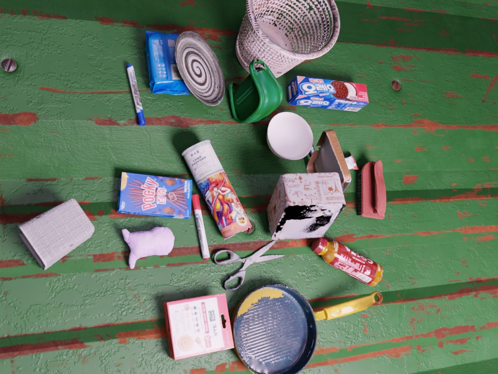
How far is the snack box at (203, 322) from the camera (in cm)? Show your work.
Edge pixels: (166, 332), (230, 321)
True size ≈ 13.2 cm
Apparent size = √((230 − 166)² + (332 − 321)²) = 65 px
Focal length ≈ 480 px
Distance = focal length × true size / apparent size = 480 × 13.2 / 65 = 97.5 cm
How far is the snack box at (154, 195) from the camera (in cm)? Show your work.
Edge pixels: (119, 192), (191, 198)
True size ≈ 15.5 cm
Apparent size = √((191 − 119)² + (198 − 192)²) = 72 px
Distance = focal length × true size / apparent size = 480 × 15.5 / 72 = 103.3 cm
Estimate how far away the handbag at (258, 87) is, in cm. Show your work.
Edge pixels: (233, 118), (274, 76)
True size ≈ 13.7 cm
Apparent size = √((274 − 233)² + (118 − 76)²) = 59 px
Distance = focal length × true size / apparent size = 480 × 13.7 / 59 = 111.5 cm
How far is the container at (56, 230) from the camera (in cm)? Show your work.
Edge pixels: (29, 250), (84, 211)
True size ≈ 12.9 cm
Apparent size = √((84 − 29)² + (250 − 211)²) = 67 px
Distance = focal length × true size / apparent size = 480 × 12.9 / 67 = 92.4 cm
